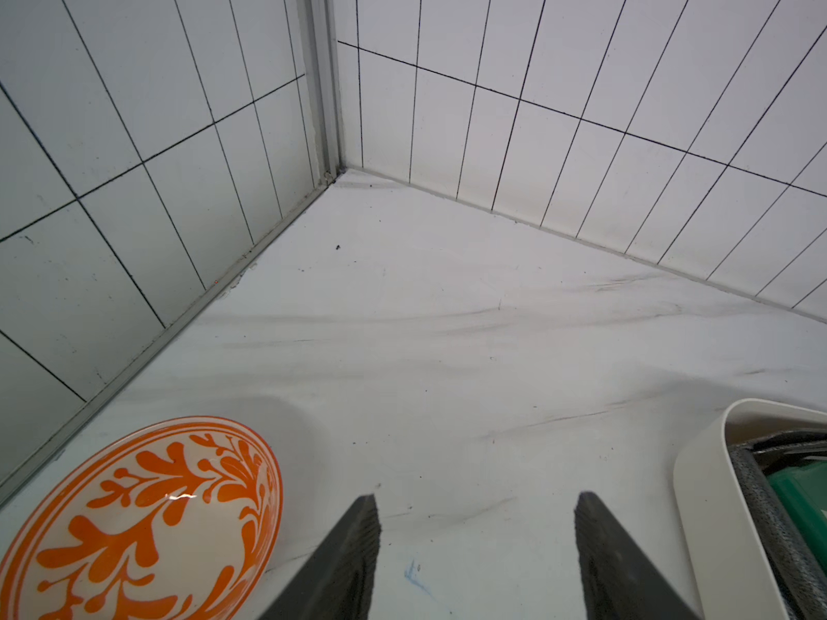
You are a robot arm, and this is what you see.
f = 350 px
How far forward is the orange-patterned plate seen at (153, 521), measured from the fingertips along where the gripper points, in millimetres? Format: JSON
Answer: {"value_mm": 66}
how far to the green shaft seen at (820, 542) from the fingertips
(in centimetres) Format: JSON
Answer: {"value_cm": 29.3}
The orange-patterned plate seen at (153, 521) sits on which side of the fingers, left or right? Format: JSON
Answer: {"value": "left"}
